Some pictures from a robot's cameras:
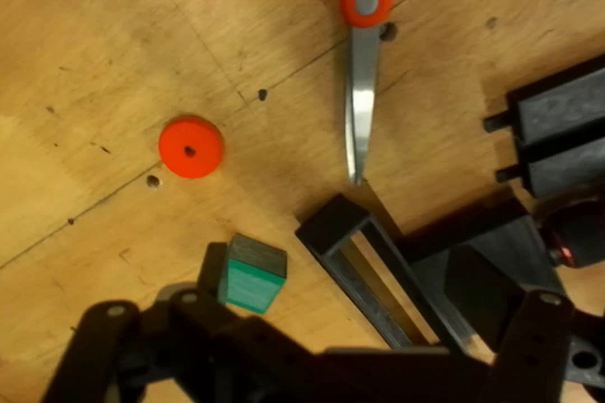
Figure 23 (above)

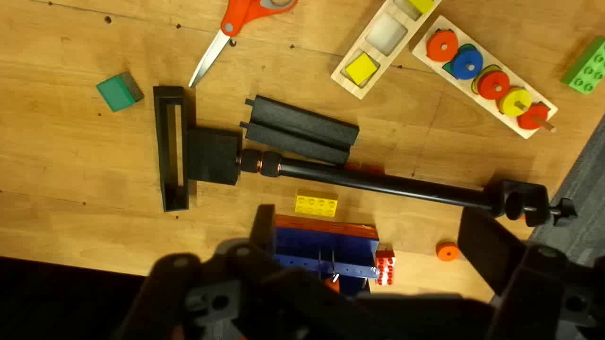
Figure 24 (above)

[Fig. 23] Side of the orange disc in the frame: left.
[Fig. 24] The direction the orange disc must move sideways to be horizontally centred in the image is left.
